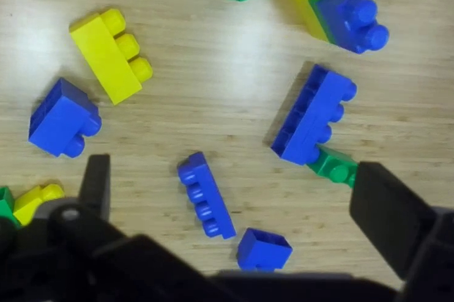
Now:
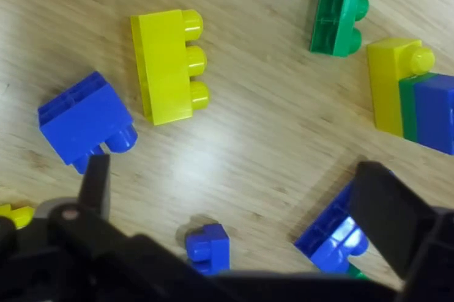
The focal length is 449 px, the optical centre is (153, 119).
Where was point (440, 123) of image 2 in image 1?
[344, 31]
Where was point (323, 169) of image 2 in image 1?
[275, 84]
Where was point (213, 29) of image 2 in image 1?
[138, 13]
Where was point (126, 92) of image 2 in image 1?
[89, 83]
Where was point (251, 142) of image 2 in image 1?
[203, 85]
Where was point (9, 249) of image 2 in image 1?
on the gripper
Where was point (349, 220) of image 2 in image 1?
[305, 120]
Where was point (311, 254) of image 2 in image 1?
[282, 152]
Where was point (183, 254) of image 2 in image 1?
[181, 181]
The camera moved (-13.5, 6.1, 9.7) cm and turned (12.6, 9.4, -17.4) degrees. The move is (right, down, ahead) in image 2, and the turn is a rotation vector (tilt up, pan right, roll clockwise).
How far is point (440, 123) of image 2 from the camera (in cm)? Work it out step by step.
In image 1: (344, 31)
Lens distortion: small
Without the rotation = (344, 31) rotated by (-12.6, -9.4, 17.4) degrees = (264, 178)
Shift in x = 264 - 440 = -176 px
Pixels from centre = 264 - 153 = 111 px
Depth = (focal length * move right - pixels from centre * move ahead) / shift = (449 * (-13.5) - 111 * 9.7) / (-176) = (-6061.5 - 1076.7) / (-176) = -7138.2 / (-176) = 40.6 cm
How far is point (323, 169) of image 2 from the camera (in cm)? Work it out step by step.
In image 1: (275, 84)
Lens distortion: small
Without the rotation = (275, 84) rotated by (-12.6, -9.4, 17.4) degrees = (191, 208)
Shift in x = 191 - 323 = -132 px
Pixels from centre = 191 - 153 = 38 px
Depth = (focal length * move right - pixels from centre * move ahead) / shift = (449 * (-13.5) - 38 * 9.7) / (-132) = (-6061.5 - 368.6) / (-132) = -6430.1 / (-132) = 48.7 cm
